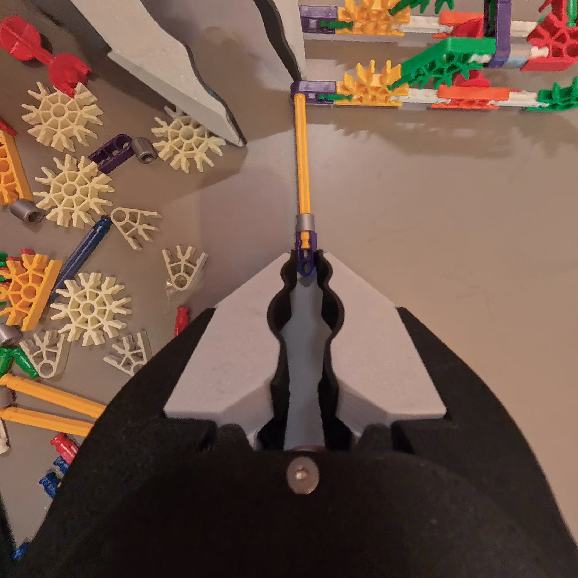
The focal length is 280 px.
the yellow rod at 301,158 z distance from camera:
6in
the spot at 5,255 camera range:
6in
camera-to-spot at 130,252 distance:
6in
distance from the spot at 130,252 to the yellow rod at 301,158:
4in
